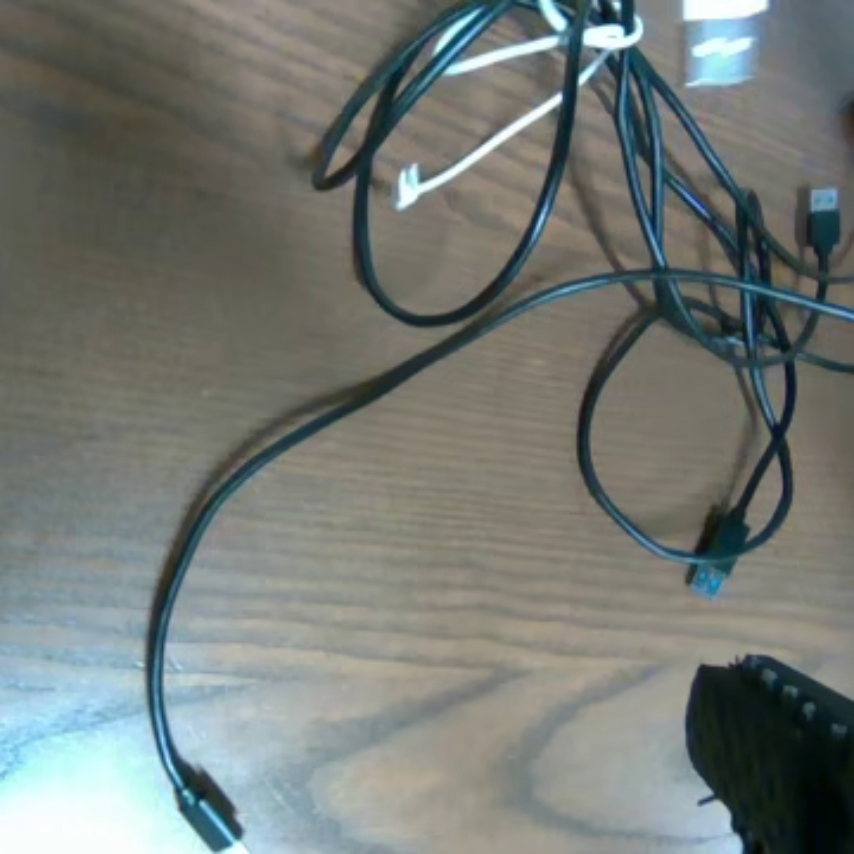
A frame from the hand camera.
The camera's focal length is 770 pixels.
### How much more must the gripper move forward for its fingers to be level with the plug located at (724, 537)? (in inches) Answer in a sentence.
Along the tool axis, the plug located at (724, 537) sits beyond the tool tip by 9.1 inches.

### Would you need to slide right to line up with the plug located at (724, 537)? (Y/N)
Y

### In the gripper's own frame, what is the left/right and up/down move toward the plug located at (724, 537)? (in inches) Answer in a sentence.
In the gripper's own frame, pointing the fingers straight at the plug located at (724, 537) calls for a shift of 7.0 inches to the right and 5.2 inches down.

